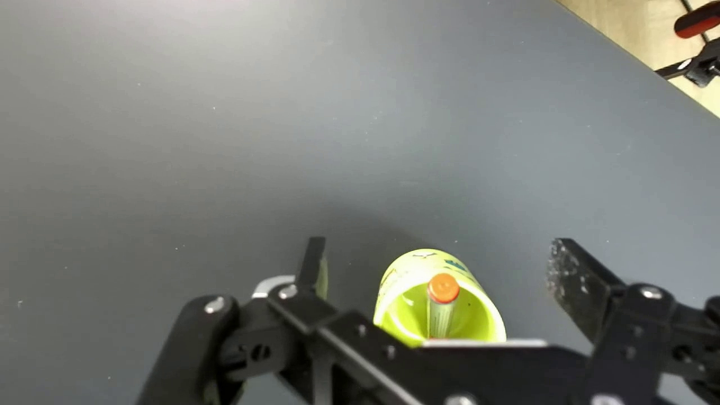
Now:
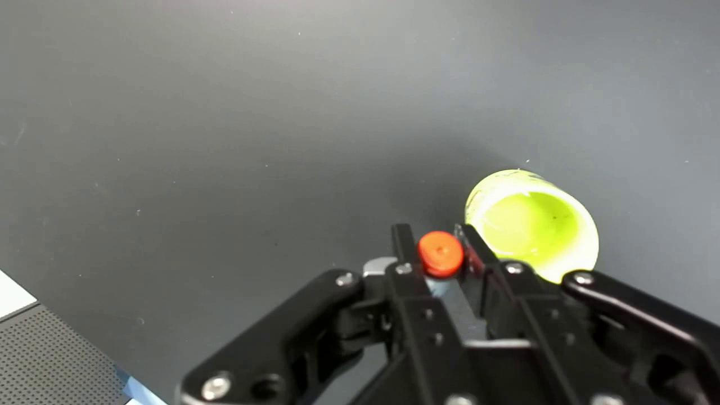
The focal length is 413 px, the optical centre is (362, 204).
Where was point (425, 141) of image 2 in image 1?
[349, 223]
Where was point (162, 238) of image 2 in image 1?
[48, 335]
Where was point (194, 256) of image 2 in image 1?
[87, 355]
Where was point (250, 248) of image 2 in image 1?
[154, 343]
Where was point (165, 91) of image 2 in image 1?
[59, 168]
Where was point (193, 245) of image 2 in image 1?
[86, 342]
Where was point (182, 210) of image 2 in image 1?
[74, 301]
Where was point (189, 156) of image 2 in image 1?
[85, 240]
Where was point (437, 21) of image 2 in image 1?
[357, 102]
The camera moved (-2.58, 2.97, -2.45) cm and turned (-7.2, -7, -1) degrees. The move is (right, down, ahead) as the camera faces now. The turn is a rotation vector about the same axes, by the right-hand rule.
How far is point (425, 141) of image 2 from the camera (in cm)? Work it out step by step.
Match in image 1: (349, 223)
Lens distortion: small
With the camera's turn undone = (349, 223) rotated by (7.2, 7, 1) degrees = (400, 171)
Shift in y = 171 - 141 = 30 px
Pixels from centre = 171 - 204 = -33 px
Depth = (focal length * move down - pixels from centre * move ahead) / shift = (413 * 2.97 - (-33) * (-2.45)) / 30 = (1226.61 - 80.85) / 30 = 1145.76 / 30 = 38.2 cm
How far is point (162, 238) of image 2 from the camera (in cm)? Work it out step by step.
Match in image 1: (48, 335)
Lens distortion: small
With the camera's turn undone = (48, 335) rotated by (7.2, 7, 1) degrees = (127, 268)
Shift in x = 127 - 162 = -35 px
Pixels from centre = 127 - 362 = -235 px
Depth = (focal length * move right - pixels from centre * move ahead) / shift = (413 * (-2.58) - (-235) * (-2.45)) / (-35) = (-1065.54 - 575.75) / (-35) = -1641.29 / (-35) = 46.9 cm
